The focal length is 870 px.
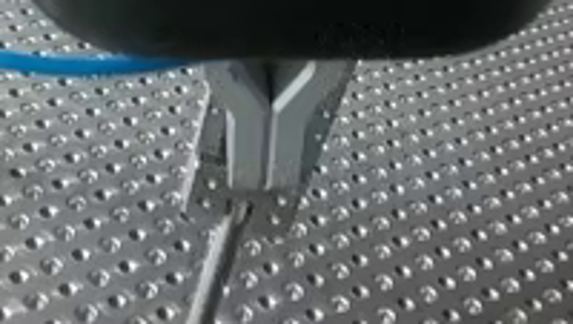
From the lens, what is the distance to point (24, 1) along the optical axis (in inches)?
19.75

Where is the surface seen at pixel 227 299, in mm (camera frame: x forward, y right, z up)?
(362, -24, -57)

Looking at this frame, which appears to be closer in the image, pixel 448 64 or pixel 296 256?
pixel 296 256

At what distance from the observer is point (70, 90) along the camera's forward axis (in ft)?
1.46

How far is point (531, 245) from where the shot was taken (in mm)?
446

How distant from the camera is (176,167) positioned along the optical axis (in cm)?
42.0

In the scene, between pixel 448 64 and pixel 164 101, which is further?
pixel 448 64

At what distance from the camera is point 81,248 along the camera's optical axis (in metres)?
0.36

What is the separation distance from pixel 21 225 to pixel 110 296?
5.5 centimetres

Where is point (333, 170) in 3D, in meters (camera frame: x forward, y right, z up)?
(0.451, 0.024, -0.004)

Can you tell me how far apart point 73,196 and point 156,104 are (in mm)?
89

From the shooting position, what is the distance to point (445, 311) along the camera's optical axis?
0.39 meters

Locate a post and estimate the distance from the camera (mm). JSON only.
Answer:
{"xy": [204, 308], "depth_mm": 266}

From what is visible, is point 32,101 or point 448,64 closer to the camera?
point 32,101

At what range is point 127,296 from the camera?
0.35 m

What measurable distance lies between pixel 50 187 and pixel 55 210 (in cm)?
1.4

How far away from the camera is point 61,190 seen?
0.39 m
